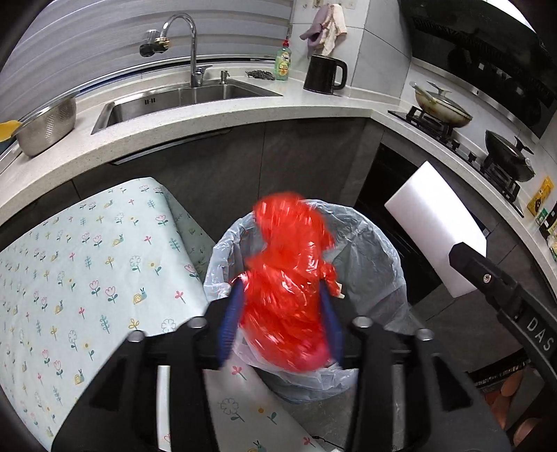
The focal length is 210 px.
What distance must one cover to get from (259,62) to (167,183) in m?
0.91

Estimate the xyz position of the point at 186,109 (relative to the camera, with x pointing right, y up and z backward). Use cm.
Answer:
(-22.6, 28.3, -42.9)

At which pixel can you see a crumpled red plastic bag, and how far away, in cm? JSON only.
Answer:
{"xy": [288, 278], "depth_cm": 12.1}

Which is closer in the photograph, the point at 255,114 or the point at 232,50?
the point at 255,114

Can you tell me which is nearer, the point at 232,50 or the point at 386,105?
the point at 232,50

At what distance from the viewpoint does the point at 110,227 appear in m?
0.25

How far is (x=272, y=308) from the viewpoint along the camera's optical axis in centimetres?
11.6

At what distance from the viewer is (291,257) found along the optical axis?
0.422 feet

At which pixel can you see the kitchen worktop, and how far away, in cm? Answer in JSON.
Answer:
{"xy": [216, 120], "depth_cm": 42.6}

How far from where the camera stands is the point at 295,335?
112 mm

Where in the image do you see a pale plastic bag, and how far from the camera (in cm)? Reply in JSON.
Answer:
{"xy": [379, 250], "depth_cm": 29.6}

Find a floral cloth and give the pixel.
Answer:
[87,261]

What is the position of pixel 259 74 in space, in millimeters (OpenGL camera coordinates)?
(-92, 720, -830)

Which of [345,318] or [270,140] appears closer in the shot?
[345,318]

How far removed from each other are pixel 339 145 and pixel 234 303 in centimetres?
82.3

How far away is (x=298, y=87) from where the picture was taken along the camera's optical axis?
0.79m

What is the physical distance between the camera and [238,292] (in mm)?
107

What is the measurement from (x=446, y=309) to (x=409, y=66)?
1396 mm

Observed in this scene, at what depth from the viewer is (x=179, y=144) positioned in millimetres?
421

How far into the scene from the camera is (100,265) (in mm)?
203

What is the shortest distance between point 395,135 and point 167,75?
0.99 metres
